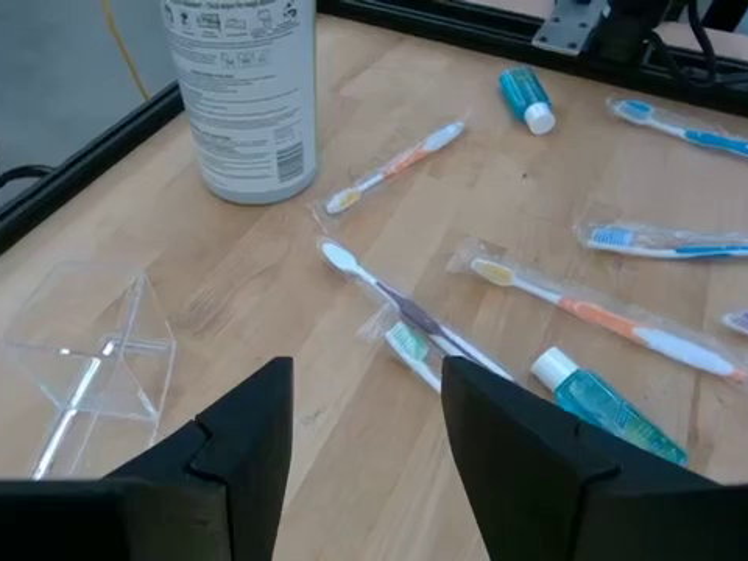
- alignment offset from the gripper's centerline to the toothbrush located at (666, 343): 9 inches to the right, then 4 inches down
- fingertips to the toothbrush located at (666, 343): 12 inches
